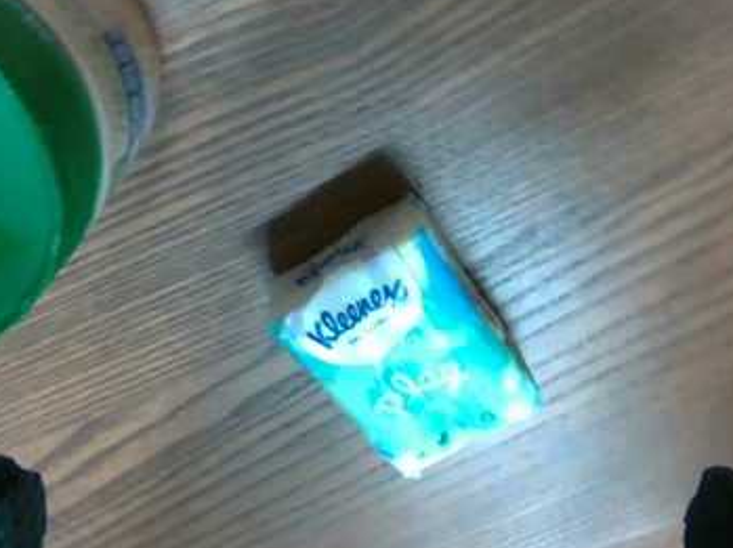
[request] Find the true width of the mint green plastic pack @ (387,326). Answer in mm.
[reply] 51 mm
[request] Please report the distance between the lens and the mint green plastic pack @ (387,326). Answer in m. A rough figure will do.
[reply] 0.18 m
